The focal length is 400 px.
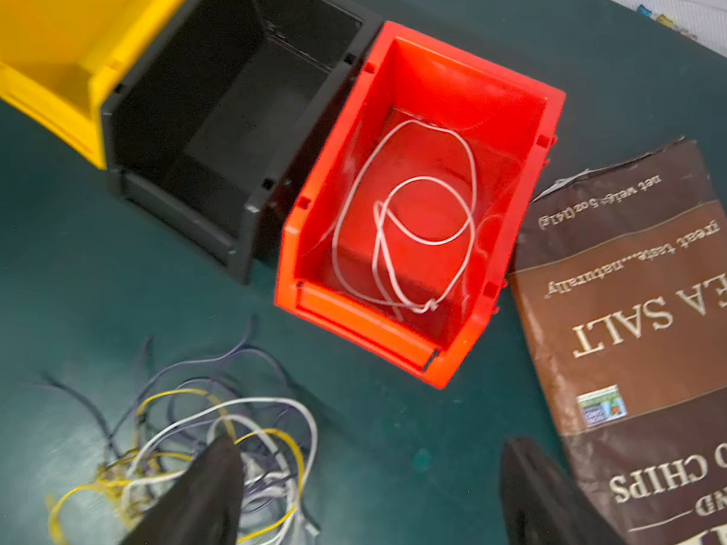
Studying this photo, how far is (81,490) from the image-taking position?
0.283 metres

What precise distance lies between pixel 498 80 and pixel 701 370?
215 millimetres

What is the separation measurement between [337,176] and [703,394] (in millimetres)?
264

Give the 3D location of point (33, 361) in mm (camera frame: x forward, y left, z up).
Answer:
(298, 240, -59)

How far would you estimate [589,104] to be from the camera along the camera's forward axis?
0.325m

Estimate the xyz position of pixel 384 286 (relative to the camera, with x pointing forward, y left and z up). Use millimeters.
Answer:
(295, -16, -8)

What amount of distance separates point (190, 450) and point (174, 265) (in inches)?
4.84

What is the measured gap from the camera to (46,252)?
31.0 centimetres

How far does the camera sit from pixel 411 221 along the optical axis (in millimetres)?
303

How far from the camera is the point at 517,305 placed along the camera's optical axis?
0.929 ft

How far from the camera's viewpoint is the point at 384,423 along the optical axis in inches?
11.32

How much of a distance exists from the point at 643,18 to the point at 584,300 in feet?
0.856

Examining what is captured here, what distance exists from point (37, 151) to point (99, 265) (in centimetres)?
11.3

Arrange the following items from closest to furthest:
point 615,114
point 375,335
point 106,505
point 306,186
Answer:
point 306,186 → point 375,335 → point 106,505 → point 615,114

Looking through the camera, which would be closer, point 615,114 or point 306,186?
point 306,186

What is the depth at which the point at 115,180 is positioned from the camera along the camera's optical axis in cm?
26.6

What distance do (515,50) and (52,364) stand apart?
435mm

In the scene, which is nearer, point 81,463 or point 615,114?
point 81,463

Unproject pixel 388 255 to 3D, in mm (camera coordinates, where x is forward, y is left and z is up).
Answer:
(298, -19, 13)

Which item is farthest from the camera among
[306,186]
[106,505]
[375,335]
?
[106,505]

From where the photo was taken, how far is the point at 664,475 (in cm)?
25.8

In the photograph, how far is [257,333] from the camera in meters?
0.298

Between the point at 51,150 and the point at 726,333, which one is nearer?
the point at 726,333
